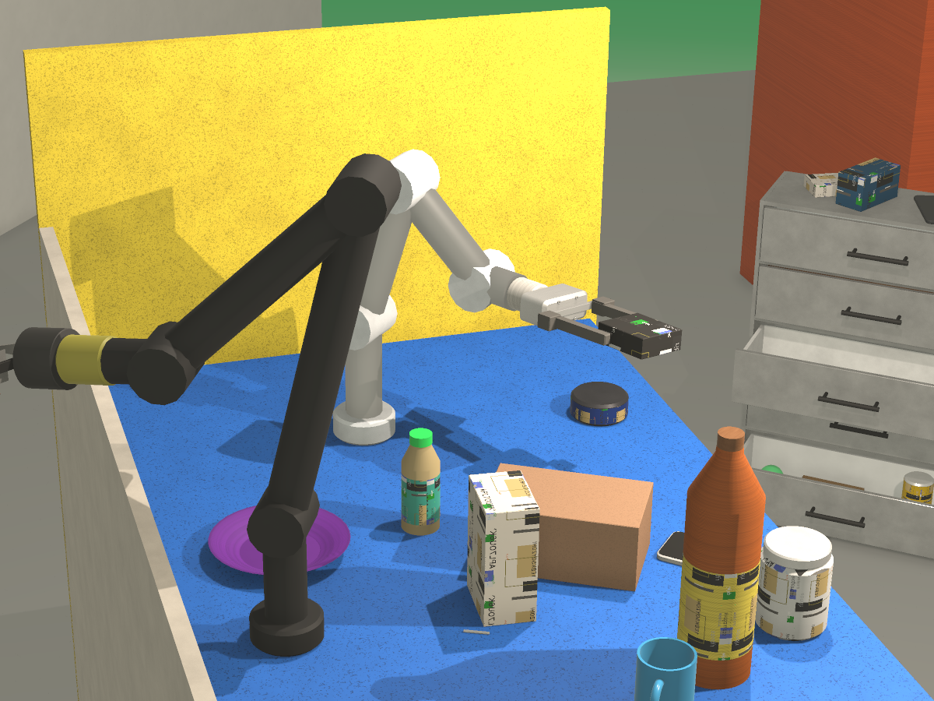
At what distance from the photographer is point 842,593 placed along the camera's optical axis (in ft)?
13.66

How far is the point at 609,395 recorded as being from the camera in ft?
9.52

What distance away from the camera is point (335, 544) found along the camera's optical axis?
2.55m

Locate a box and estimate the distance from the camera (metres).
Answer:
(642,336), 2.529 metres

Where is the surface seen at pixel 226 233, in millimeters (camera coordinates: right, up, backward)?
(-361, 176, -2977)

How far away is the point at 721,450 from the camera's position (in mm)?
2197

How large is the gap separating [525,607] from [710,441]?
2.43 m

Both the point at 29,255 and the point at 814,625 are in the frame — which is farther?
the point at 29,255

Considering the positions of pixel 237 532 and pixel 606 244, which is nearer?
pixel 237 532

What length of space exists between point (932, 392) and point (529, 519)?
2.00 meters

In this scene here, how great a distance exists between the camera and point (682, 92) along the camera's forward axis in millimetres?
7258

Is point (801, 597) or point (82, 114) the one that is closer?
point (801, 597)

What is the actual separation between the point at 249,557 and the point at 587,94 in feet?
3.16

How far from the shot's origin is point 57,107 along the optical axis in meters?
2.82

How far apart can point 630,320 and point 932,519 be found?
1872 millimetres

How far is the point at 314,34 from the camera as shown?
2891 millimetres

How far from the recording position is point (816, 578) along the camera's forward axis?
2.35 meters

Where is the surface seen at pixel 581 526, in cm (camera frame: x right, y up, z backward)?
(14.1, -21.8, -245.9)
